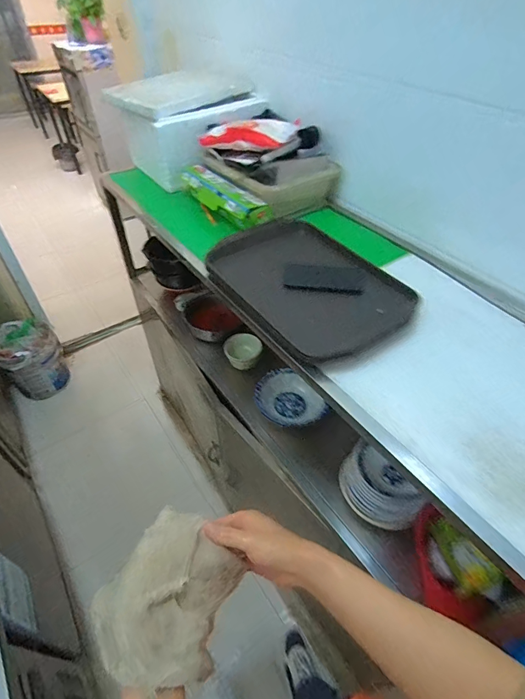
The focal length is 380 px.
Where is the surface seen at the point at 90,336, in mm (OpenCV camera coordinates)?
(-991, -77, 2181)

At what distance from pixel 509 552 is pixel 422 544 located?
34.3 cm

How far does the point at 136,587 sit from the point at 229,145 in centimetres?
101.1

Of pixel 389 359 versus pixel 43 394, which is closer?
pixel 389 359

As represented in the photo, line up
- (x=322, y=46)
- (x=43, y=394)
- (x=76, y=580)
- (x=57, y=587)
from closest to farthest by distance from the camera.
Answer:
(x=322, y=46), (x=57, y=587), (x=76, y=580), (x=43, y=394)

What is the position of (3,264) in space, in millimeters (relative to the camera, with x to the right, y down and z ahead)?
(-1183, -387, 1722)

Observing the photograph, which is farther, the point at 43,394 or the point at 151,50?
the point at 43,394

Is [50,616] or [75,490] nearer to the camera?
[50,616]

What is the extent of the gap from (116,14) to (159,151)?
1246 mm

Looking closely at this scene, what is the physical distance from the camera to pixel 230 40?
132.3 cm

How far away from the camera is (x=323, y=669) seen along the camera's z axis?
3.697 ft

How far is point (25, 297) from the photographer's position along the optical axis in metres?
1.821

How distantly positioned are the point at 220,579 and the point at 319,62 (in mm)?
1234

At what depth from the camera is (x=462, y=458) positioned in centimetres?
55.7

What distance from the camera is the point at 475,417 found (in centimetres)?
60.4

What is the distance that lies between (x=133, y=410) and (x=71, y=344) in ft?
2.012

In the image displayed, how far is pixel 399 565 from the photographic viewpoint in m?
0.782

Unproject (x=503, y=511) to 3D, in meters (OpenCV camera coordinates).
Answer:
(0.319, 0.214, 0.499)

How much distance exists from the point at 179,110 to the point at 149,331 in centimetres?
88.4

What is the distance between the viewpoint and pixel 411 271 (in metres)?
0.833

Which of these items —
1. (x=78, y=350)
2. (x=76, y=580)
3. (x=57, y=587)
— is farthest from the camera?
(x=78, y=350)

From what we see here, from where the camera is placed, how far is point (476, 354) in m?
0.715

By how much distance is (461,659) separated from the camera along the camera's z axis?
0.352 m
